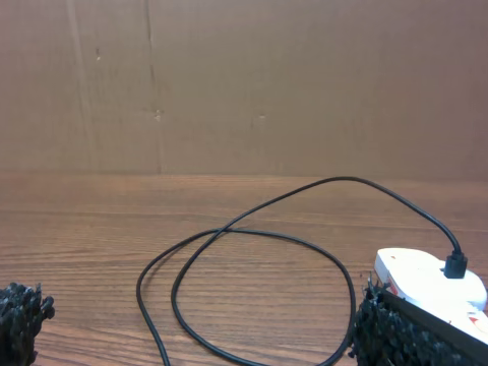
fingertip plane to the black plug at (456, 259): 6.0 in
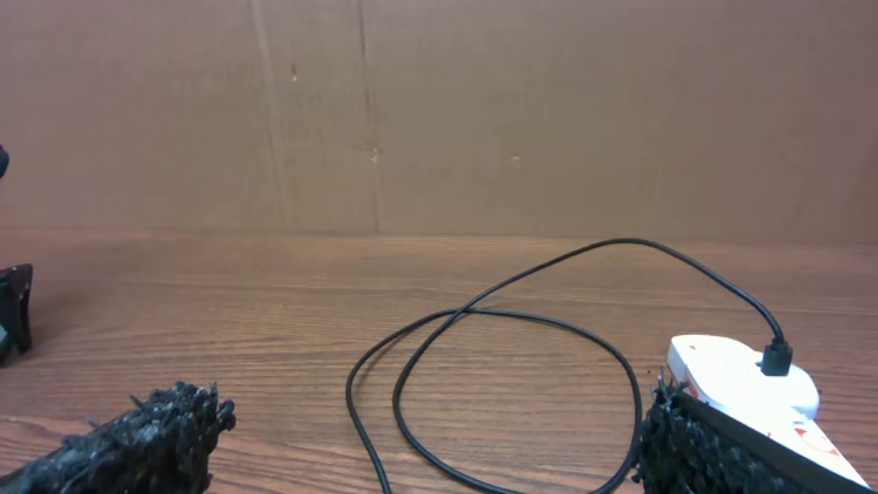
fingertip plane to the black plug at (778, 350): 6.0 in
